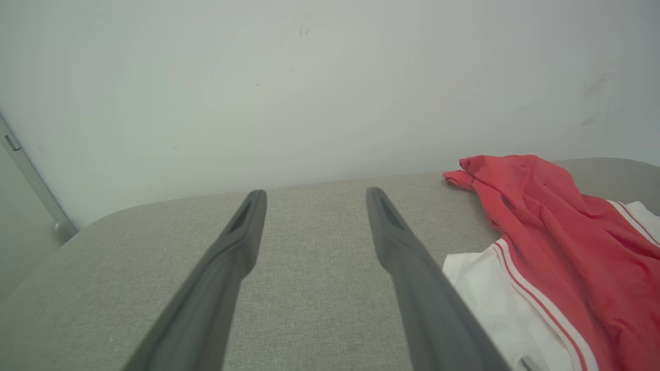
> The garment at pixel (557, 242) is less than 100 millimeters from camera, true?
No
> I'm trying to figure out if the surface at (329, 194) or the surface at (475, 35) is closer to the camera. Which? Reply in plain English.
Of the two, the surface at (329, 194) and the surface at (475, 35), the one nearest the camera is the surface at (329, 194).
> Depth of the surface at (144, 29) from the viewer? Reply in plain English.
In this image, the depth of the surface at (144, 29) is roughly 455 millimeters.
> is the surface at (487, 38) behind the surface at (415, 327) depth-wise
Yes
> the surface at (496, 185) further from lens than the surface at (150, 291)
Yes
